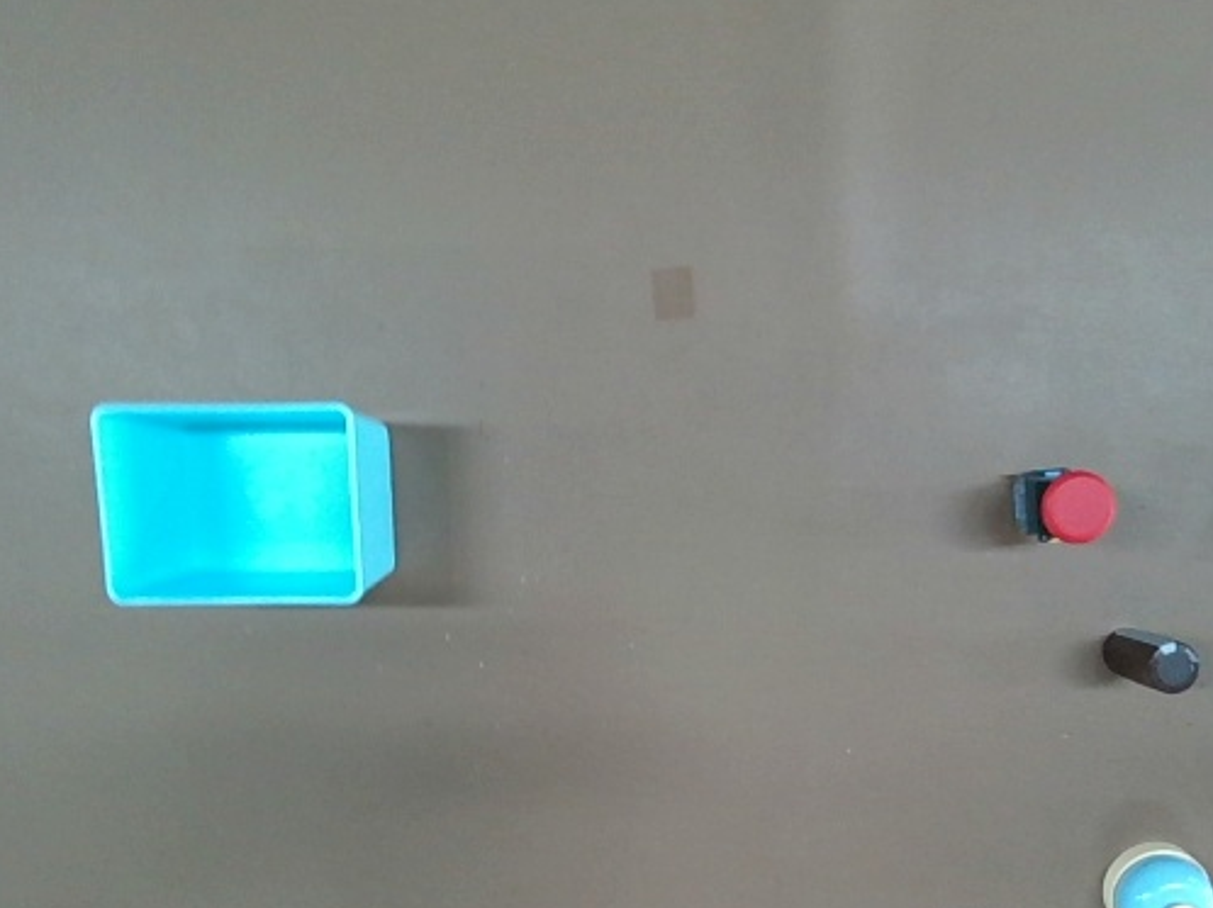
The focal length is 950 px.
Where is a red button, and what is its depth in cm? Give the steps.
Location: (1080, 505)
Edge pixels: (1041, 506), (1116, 506)
Span in pixels = 1116 − 1041 = 75 px
Actual span ≈ 4.0 cm
Depth = focal length × actual span / span in pixels = 950 × 4.0 / 75 = 50.7 cm
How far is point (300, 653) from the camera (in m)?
0.593
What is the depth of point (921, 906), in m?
0.607
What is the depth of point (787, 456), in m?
0.570
